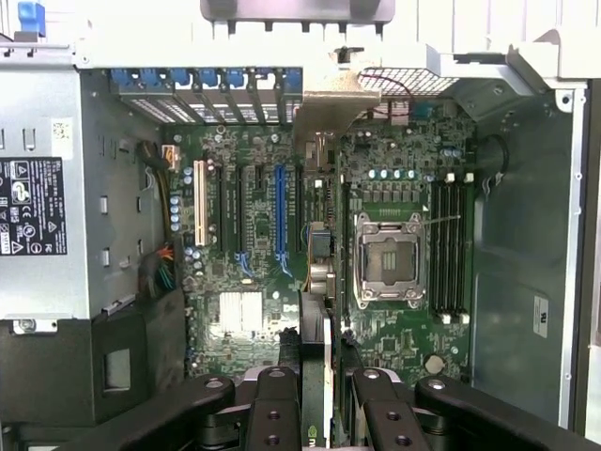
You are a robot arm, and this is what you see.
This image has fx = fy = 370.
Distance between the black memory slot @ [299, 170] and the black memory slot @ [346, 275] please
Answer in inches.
4.8in.

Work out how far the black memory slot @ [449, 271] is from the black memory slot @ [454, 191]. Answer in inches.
3.4in.

